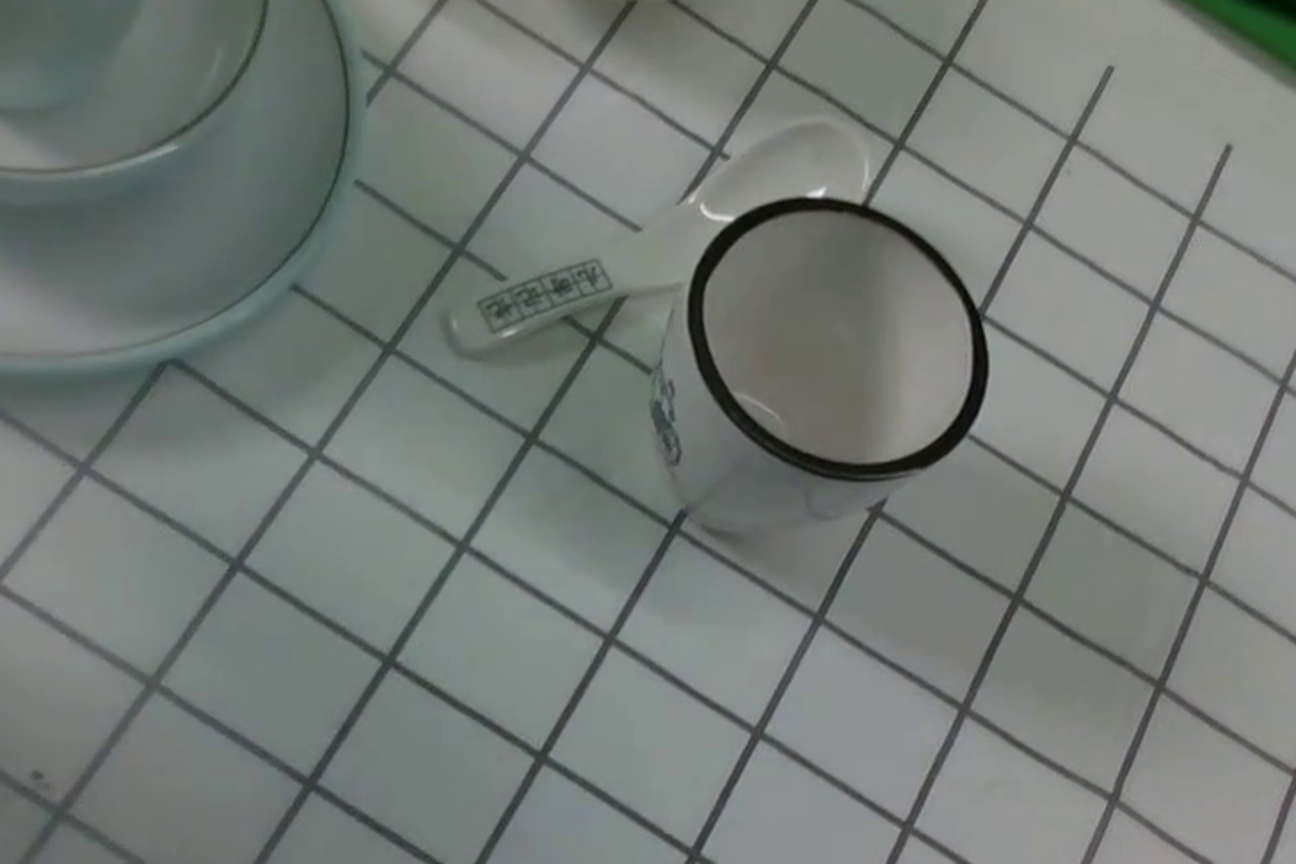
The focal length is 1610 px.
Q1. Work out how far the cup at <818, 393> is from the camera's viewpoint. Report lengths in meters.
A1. 0.444

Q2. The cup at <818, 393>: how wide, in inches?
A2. 3.4

